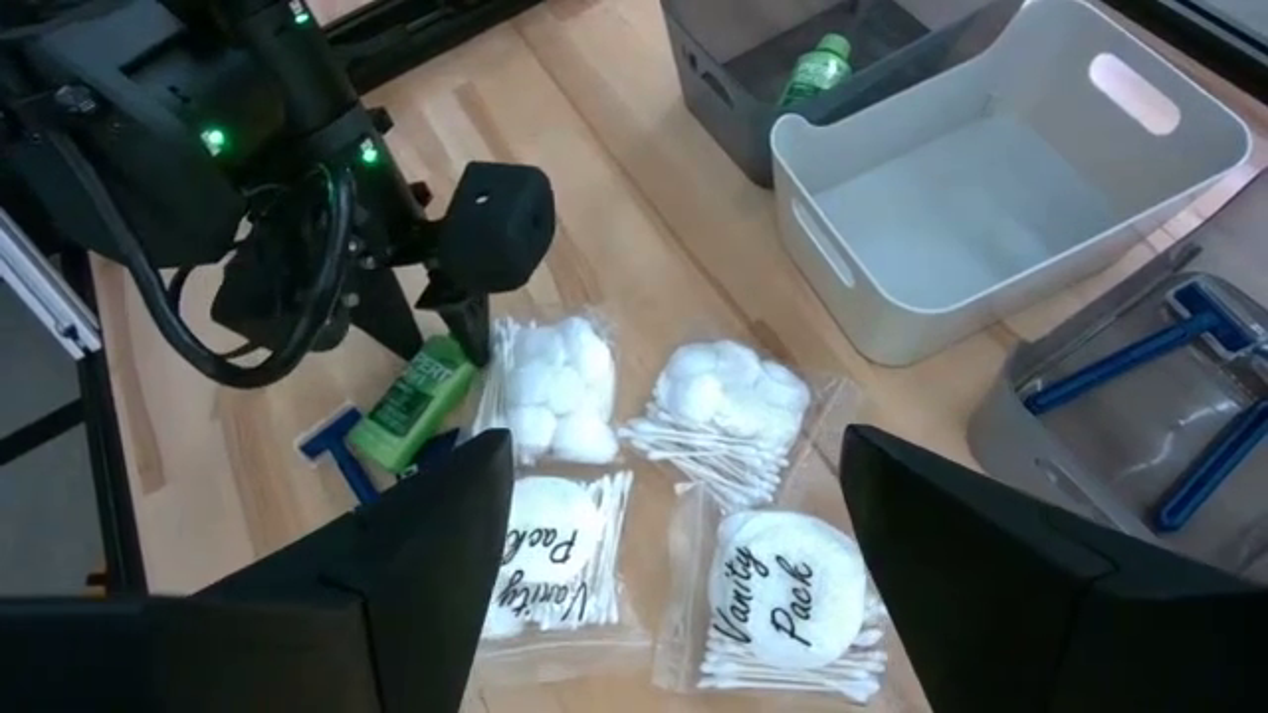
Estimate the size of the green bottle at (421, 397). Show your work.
Actual size ≈ 7.9 cm
Opposite edges: (371, 458), (461, 351)
Size in the image = √((461 − 371)² + (458 − 351)²) = 140 px
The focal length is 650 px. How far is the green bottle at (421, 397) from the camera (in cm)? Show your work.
Distance from the camera = focal length × actual size / size in the image = 650 × 7.9 / 140 = 36.7 cm
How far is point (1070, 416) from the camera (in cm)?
33.1
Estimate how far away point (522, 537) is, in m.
0.315
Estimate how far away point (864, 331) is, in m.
0.340
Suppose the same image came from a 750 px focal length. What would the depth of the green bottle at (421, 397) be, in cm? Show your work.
Distance from the camera = focal length × actual size / size in the image = 750 × 7.9 / 140 = 42.3 cm
